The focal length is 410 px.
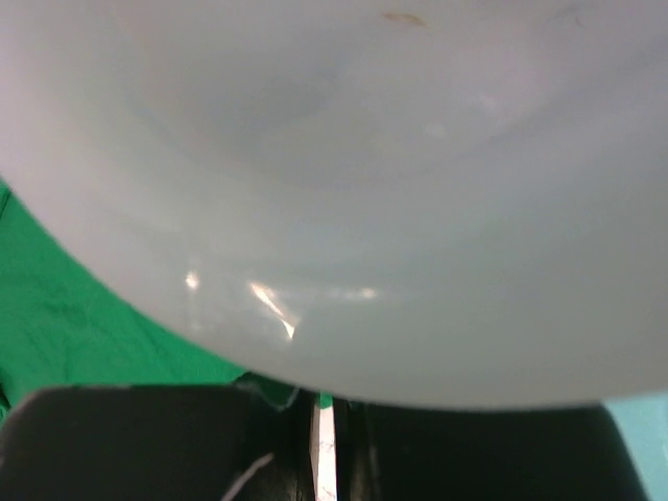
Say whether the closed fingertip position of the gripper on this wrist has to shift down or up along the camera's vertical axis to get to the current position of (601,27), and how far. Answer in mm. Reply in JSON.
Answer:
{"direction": "up", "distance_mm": 73}

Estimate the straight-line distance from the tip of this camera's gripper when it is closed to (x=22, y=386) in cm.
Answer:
33.5

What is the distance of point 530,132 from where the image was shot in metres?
0.113

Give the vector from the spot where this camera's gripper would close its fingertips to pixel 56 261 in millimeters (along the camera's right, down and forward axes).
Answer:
(-163, -15, 94)

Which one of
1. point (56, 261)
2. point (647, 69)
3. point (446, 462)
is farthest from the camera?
point (56, 261)

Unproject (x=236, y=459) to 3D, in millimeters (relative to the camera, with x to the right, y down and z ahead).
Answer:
(-7, 16, 31)

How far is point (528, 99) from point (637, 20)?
0.026 m

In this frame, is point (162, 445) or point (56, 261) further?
point (56, 261)

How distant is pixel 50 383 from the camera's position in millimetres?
314

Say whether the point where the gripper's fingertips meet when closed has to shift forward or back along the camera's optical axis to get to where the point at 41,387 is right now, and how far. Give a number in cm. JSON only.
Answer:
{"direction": "forward", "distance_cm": 17.5}

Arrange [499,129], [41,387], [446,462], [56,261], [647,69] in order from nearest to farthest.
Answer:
[446,462] → [647,69] → [499,129] → [56,261] → [41,387]

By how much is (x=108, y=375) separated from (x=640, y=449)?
283mm

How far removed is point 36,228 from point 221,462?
27.0 cm

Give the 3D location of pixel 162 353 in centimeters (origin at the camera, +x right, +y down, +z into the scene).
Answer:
(-9.5, 5.7, 22.8)

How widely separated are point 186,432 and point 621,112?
11.7 cm

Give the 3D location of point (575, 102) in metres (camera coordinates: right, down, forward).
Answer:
(0.062, -0.038, 0.102)

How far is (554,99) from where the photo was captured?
0.341 feet

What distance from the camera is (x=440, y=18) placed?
4.35 inches

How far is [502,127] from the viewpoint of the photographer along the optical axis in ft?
0.375

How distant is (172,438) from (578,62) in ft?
0.379

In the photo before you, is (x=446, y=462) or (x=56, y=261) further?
(x=56, y=261)

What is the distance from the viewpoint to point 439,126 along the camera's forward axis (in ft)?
0.394

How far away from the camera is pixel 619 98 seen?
98mm

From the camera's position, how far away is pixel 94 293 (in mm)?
237

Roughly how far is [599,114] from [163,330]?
0.212 metres

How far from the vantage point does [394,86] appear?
0.122 metres

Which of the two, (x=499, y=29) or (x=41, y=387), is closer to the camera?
(x=499, y=29)
